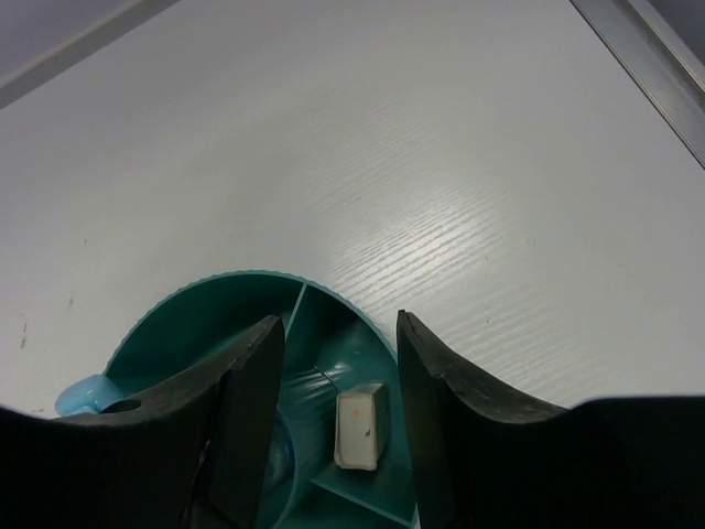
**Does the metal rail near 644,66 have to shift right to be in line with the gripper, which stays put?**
no

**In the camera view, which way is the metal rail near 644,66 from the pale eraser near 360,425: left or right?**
right

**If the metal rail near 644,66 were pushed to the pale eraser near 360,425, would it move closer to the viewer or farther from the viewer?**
closer

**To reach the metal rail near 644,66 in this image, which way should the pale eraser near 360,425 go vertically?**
up

